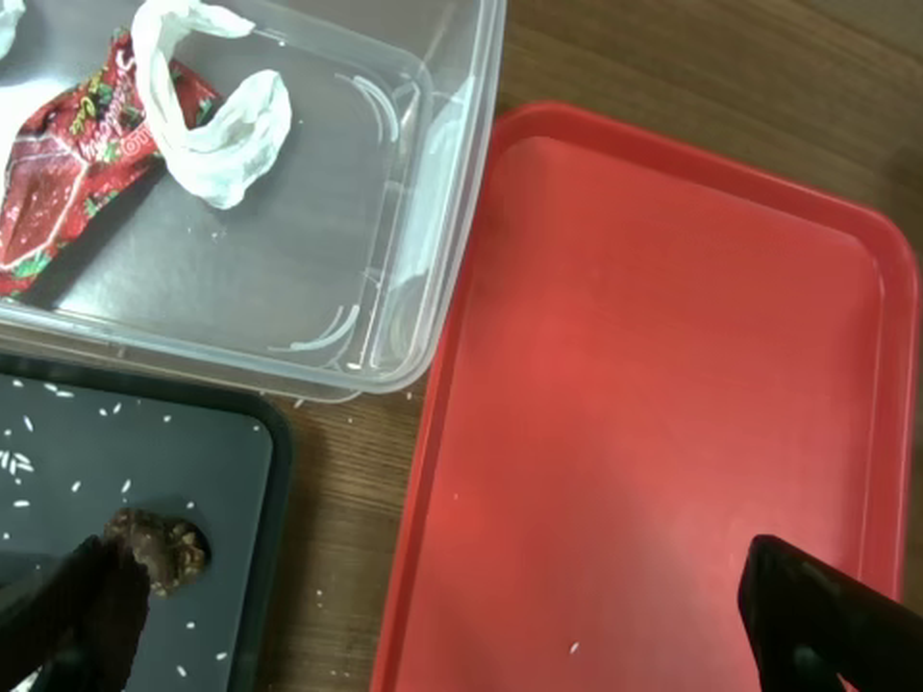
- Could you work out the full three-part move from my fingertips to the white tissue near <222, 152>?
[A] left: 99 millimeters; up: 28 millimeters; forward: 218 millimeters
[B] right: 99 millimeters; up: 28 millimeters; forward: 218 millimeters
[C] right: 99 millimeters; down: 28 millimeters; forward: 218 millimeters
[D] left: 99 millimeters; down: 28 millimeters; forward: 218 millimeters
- A
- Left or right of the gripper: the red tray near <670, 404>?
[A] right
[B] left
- A
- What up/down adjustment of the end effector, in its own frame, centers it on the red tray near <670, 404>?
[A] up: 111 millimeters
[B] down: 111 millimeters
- B
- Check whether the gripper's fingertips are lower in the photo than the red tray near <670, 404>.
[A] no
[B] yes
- B
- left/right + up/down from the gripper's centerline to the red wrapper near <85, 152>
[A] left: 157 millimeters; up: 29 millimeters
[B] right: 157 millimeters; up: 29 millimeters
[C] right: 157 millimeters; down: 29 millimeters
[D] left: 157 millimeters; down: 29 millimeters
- A
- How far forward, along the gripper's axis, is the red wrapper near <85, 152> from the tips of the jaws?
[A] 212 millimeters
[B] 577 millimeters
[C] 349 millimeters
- A
